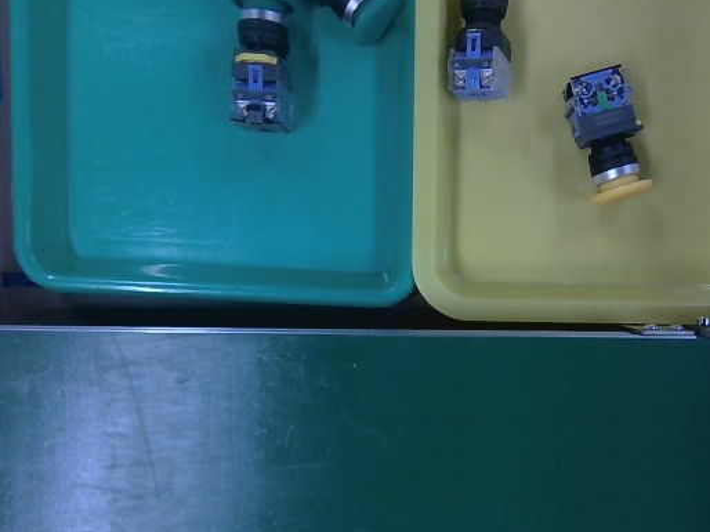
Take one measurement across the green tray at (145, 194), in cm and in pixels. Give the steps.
True size: about 24.2 cm
Edges: (14, 149), (410, 149)
Apparent size = 410 - 14 = 396 px
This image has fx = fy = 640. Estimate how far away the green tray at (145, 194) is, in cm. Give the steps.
Distance = focal length * true size / apparent size = 640 * 24.2 / 396 = 39.1 cm
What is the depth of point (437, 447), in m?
0.367
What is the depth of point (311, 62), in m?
0.409
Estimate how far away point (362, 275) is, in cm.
42.1
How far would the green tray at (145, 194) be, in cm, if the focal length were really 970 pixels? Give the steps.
Distance = focal length * true size / apparent size = 970 * 24.2 / 396 = 59.3 cm
